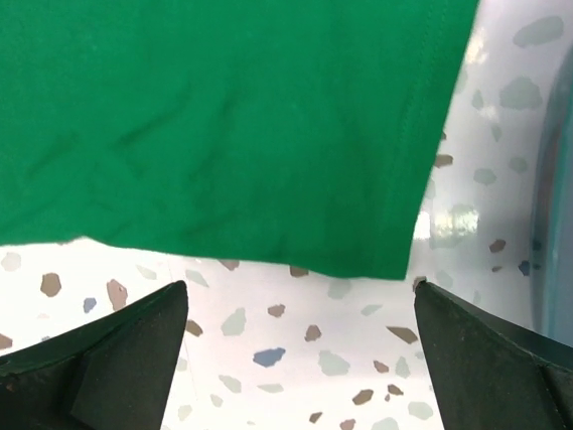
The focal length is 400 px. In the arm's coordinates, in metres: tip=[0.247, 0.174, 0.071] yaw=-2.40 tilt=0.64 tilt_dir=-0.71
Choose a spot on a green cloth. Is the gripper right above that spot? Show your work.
Green cloth: pixel (263, 129)
Where the gripper would land: (311, 253)
Gap right in the image ~ -0.024 m
Gap up in the image ~ 0.063 m
Image right, in the arm's axes = (cos(yaw), sin(yaw)) = (cos(-2.40), sin(-2.40)) = (-0.737, -0.675)
Image up, in the arm's axes = (-sin(yaw), cos(yaw)) = (0.675, -0.737)
Move = gap right * image right + gap up * image up = -0.024 * (-0.737, -0.675) + 0.063 * (0.675, -0.737) = (0.060, -0.030) m
Goal = tip + move = (0.247, 0.174) + (0.060, -0.030) = (0.307, 0.144) m
Length of the move = sqrt(0.060**2 + (-0.030)**2) = 0.067 m
Lined up (within 0.02 m)? 0.067 >= 0.02, so no
